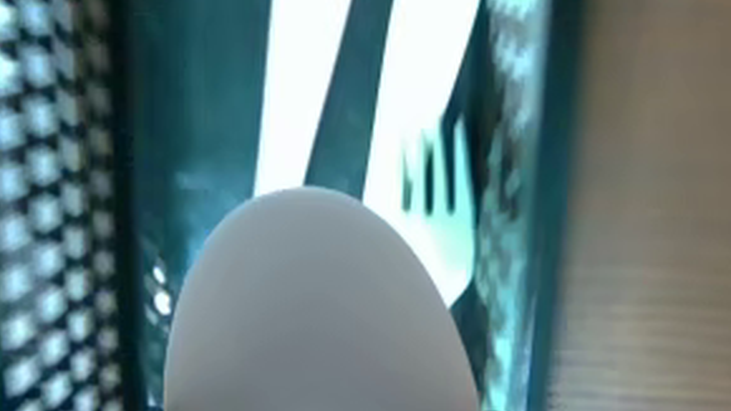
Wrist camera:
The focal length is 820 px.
Could you estimate how far the spot at (x=200, y=139) is from the camera? Answer in mm. Format: JSON
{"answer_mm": 238}
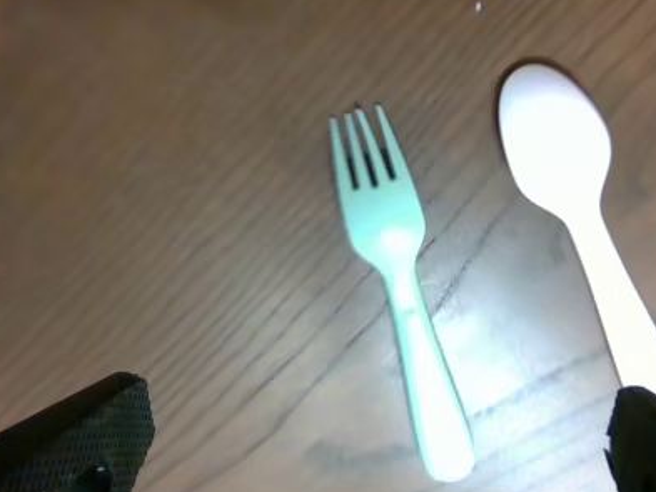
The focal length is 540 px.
Could you estimate how far the spot at (x=343, y=227) is from the camera? Answer in mm. Format: JSON
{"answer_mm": 189}
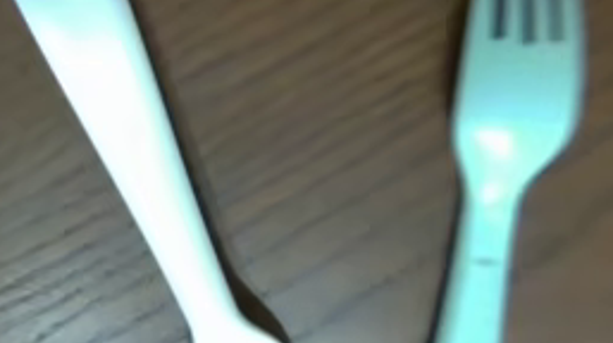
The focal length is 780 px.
Could you estimate how far the spot at (x=311, y=175) is from the camera? Answer in mm. Format: JSON
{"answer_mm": 181}
